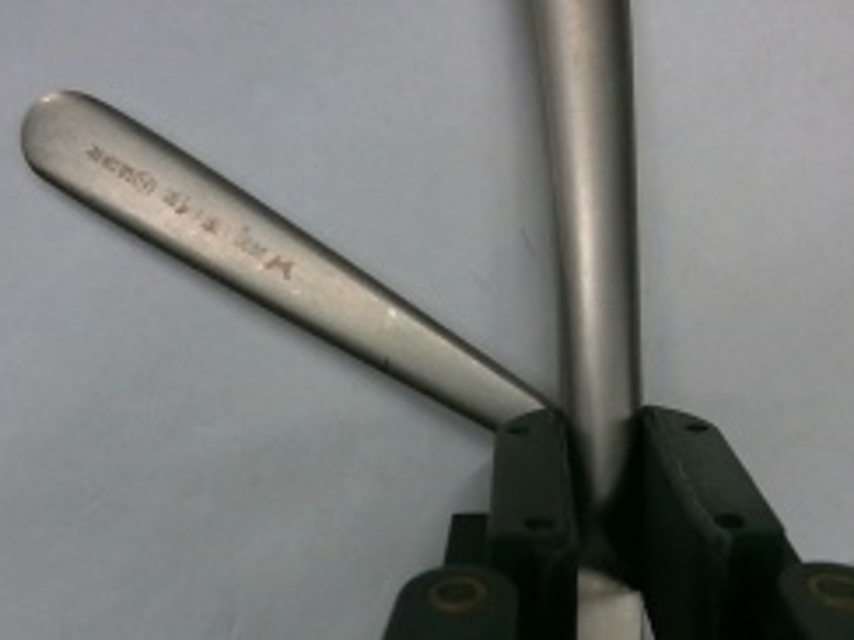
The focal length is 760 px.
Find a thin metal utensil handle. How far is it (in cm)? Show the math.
Location: (99, 155)
Edge pixels: (259, 302), (301, 233)
Apparent span = sqrt((301 - 259)^2 + (302 - 233)^2) = 81 px
True span ≈ 1.1 cm
Depth = focal length * true span / apparent span = 760 * 1.1 / 81 = 10.3 cm
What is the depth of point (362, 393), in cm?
10.9
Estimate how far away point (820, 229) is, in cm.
12.1
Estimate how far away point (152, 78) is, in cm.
10.2
